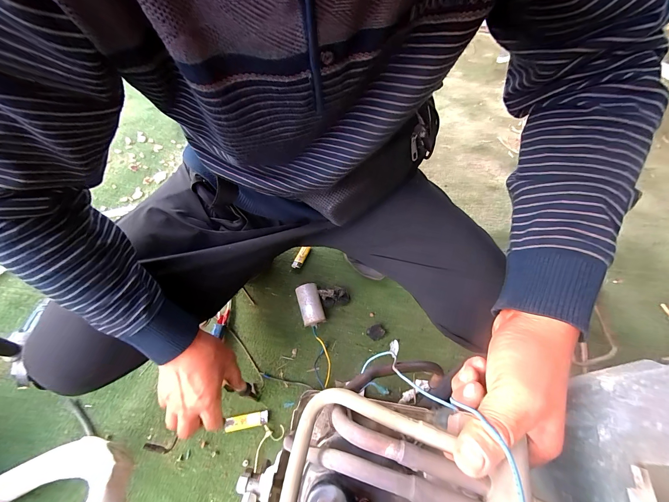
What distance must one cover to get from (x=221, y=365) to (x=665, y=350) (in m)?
1.076

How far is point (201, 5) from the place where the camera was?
17.7 cm

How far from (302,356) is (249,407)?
0.144 meters

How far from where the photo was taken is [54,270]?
0.273 m

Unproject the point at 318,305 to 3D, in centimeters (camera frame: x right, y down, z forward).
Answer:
(-3.6, 12.4, 64.1)

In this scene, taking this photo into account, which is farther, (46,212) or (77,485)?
(77,485)

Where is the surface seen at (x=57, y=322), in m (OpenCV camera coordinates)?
(-0.378, 0.098, 0.386)

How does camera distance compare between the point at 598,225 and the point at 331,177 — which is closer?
the point at 598,225

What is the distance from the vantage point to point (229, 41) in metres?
0.196

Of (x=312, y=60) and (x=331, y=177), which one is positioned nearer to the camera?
(x=312, y=60)

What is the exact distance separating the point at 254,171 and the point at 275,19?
19.9 cm

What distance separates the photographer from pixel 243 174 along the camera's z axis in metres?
0.369

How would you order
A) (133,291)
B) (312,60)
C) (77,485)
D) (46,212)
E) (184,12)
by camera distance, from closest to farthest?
(184,12) < (312,60) < (46,212) < (133,291) < (77,485)

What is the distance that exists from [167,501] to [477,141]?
1.339m

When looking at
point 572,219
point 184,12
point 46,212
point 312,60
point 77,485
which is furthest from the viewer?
point 77,485

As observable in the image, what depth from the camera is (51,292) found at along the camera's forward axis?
0.286m

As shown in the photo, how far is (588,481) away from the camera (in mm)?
220

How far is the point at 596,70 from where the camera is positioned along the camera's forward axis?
0.771 feet

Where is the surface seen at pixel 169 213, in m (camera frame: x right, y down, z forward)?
(-0.237, -0.054, 0.406)

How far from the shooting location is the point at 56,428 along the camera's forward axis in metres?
0.538

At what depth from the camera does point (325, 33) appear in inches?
7.65

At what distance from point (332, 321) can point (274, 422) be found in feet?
0.769

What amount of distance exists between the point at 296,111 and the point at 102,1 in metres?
0.138
